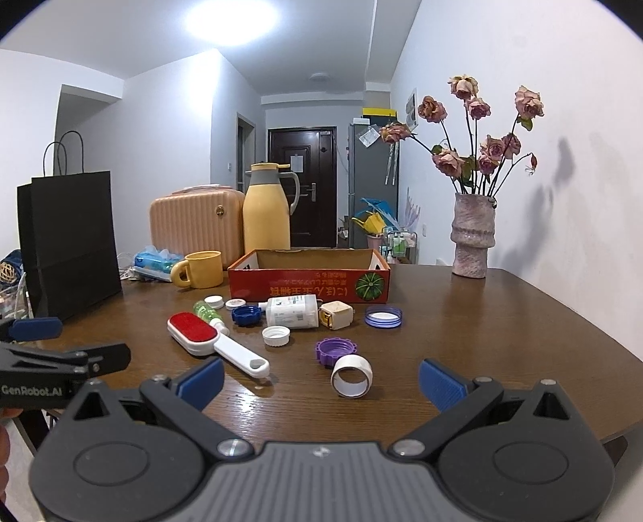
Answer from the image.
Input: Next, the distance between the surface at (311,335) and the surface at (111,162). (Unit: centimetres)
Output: 389.9
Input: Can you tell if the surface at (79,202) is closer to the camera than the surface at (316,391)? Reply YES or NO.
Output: NO
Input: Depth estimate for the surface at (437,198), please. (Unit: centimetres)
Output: 180.9
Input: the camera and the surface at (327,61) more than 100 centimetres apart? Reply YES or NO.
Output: YES
